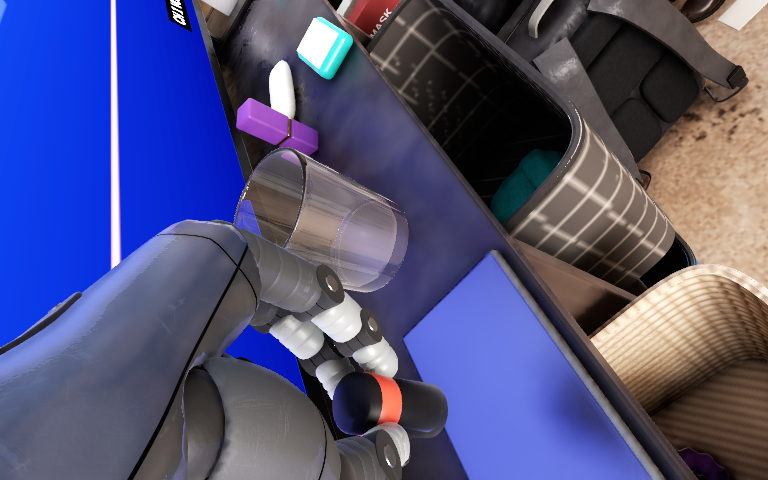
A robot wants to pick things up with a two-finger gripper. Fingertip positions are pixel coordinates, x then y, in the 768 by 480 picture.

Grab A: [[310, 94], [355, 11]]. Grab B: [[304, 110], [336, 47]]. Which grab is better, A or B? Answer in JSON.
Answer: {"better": "A", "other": "finger_hits_object"}

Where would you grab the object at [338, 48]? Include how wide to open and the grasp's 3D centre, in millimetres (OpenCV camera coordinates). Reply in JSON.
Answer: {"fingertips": [[311, 81], [345, 19]], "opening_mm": 65, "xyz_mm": [-54, -183, 480]}

